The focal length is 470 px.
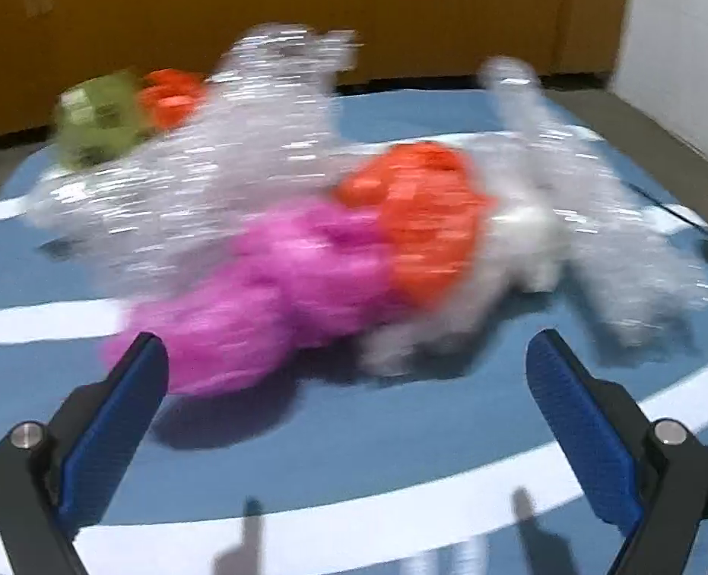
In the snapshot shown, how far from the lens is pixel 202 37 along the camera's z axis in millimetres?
1290

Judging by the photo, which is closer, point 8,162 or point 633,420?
point 633,420

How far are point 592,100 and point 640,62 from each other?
0.29 meters

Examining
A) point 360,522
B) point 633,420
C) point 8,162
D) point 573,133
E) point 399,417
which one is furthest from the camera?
point 8,162

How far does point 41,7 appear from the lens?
3.441 ft

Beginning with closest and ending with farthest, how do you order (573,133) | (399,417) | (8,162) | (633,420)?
(633,420)
(399,417)
(573,133)
(8,162)

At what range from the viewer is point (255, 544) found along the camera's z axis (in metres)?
0.15

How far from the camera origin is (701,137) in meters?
1.33

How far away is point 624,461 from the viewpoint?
0.07 meters

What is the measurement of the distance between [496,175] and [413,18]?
1419mm

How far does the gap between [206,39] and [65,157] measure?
1.36 metres

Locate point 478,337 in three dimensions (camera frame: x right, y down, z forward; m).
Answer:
(0.059, 0.025, 0.217)

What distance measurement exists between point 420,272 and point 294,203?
60 mm

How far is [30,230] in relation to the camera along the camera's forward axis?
10.92 inches

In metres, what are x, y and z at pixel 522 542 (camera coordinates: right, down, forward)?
(0.060, 0.096, 0.145)

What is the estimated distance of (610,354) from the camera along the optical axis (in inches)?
8.04

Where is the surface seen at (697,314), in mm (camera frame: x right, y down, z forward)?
(195, 24, 214)

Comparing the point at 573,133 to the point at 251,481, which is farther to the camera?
the point at 573,133

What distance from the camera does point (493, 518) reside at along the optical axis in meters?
0.15

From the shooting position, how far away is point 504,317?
0.23 m

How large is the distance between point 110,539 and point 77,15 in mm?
1568

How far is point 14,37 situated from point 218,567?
5.573 ft

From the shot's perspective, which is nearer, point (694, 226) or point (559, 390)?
point (559, 390)
